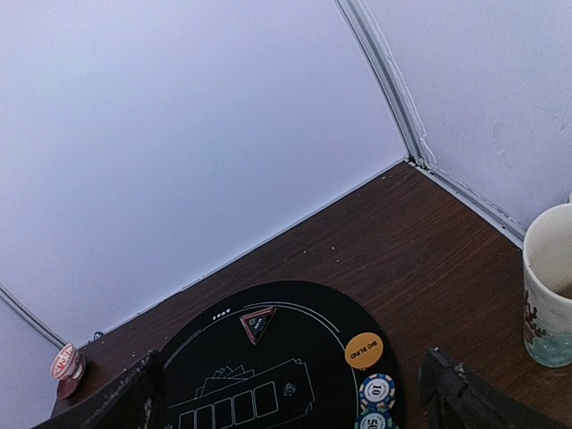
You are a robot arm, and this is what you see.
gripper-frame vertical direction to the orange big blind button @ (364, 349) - down
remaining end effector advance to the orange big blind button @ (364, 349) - 17 centimeters
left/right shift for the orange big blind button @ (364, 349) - 9 centimeters to the right
